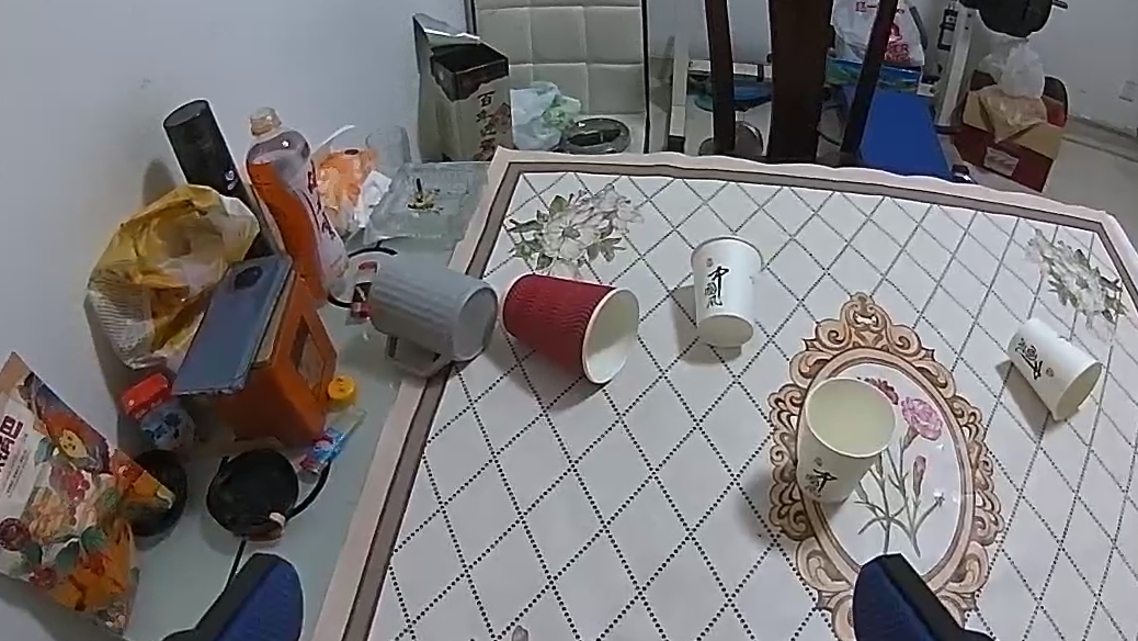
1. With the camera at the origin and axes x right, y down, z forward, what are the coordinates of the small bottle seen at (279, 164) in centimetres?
[-28.2, -18.8, 58.2]
